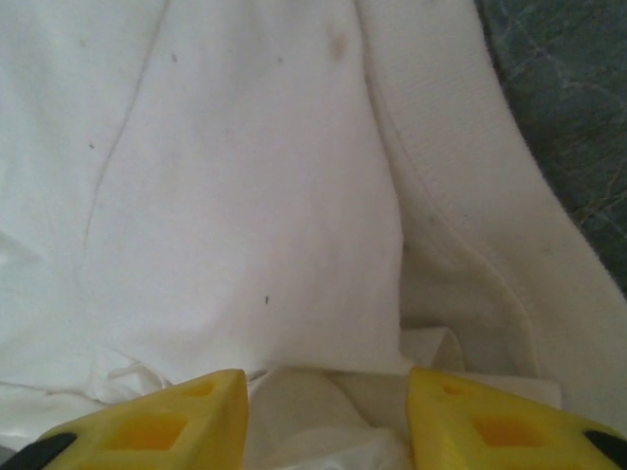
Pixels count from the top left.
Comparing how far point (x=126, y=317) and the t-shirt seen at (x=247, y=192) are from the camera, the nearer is the t-shirt seen at (x=247, y=192).
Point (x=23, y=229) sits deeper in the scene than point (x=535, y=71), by 8.4 cm.
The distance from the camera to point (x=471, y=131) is 8.5 cm.
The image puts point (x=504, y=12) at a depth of 7.3 cm.
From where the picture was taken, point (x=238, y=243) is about 12.2 cm away.
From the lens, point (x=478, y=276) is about 10.0 cm away.
